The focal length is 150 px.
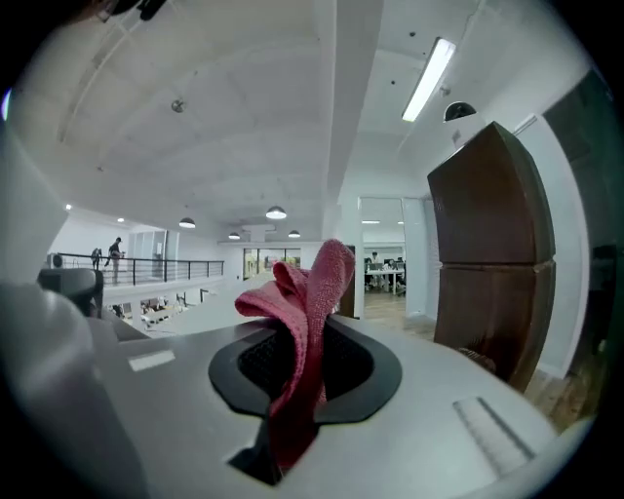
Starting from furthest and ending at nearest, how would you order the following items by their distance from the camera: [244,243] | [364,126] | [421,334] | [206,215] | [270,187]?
[244,243] → [206,215] → [270,187] → [364,126] → [421,334]

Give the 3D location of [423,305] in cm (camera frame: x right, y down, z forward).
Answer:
(192.7, 104.0, 204.8)

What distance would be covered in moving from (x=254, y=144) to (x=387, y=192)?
267.5 cm

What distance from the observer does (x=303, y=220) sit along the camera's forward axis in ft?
19.48

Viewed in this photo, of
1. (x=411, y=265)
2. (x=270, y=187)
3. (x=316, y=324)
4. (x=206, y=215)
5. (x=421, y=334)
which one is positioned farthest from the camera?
(x=206, y=215)

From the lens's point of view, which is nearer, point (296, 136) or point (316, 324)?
point (316, 324)

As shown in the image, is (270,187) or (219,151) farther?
(270,187)

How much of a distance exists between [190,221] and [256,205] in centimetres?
218.7

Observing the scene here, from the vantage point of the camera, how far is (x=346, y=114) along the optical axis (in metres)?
0.76

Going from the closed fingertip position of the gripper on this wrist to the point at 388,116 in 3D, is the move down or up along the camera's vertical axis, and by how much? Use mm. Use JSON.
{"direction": "up", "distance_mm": 1911}

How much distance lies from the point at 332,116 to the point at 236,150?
8.826 ft

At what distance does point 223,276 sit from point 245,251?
1.70 metres

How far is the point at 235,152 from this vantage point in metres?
2.59

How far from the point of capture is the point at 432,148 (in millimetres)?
1653

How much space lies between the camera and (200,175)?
3052 mm

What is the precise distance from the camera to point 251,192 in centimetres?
408.9

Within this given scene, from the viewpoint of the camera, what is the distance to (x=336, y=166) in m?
1.35

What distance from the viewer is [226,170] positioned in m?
3.06

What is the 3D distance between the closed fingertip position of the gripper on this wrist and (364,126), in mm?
2655

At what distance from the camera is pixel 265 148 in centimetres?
260.5

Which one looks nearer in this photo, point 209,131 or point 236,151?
point 209,131

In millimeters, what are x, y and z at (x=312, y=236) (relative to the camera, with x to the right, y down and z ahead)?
(63, -377, 6401)

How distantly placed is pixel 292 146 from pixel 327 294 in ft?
10.61

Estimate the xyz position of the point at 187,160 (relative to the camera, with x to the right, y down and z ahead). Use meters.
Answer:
(-2.797, -1.922, 2.467)

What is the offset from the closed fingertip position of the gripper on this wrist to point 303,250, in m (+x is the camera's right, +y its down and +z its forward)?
(-0.328, 0.223, 6.568)

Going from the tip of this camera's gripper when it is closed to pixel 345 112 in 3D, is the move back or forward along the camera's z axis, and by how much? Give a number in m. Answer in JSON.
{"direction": "forward", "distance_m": 0.633}

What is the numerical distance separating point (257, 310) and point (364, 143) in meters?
2.81
